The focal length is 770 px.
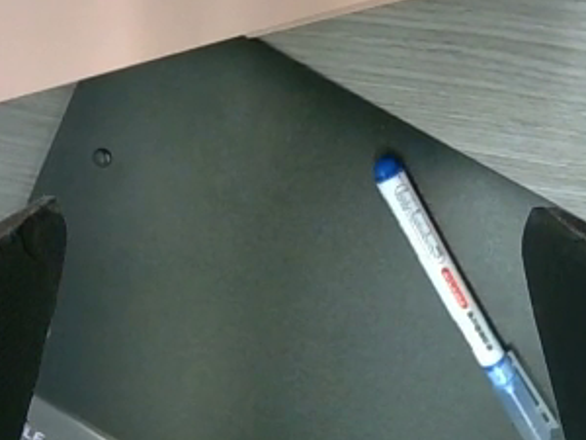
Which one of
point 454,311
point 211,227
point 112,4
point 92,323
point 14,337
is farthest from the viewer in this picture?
point 92,323

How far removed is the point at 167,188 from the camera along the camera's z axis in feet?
1.081

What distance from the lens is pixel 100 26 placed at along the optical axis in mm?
287

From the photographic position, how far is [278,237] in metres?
0.325

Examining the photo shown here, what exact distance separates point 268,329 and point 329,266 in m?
0.041

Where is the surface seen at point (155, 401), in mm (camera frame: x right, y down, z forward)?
(-63, 82, 364)

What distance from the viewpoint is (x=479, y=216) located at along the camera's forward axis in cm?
30.4

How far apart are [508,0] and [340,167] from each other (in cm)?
9.2

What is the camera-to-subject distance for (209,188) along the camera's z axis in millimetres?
325

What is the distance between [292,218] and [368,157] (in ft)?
0.136

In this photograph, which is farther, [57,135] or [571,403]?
[57,135]

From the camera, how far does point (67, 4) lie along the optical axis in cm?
28.7

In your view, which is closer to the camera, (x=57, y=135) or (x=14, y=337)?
(x=14, y=337)

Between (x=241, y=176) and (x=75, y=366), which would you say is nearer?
(x=241, y=176)

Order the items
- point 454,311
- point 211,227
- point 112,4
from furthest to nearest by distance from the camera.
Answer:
point 211,227
point 454,311
point 112,4

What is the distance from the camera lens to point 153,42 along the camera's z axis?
284 mm

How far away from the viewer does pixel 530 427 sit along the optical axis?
1.060 ft

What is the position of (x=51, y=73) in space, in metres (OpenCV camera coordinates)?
(-0.094, -0.057, 0.297)

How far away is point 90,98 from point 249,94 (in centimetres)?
7.0

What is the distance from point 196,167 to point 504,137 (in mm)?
126

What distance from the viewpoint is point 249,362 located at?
1.138 feet

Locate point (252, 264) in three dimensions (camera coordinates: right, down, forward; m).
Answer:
(-0.017, 0.018, 0.332)

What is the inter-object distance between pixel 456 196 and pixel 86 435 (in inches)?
8.20
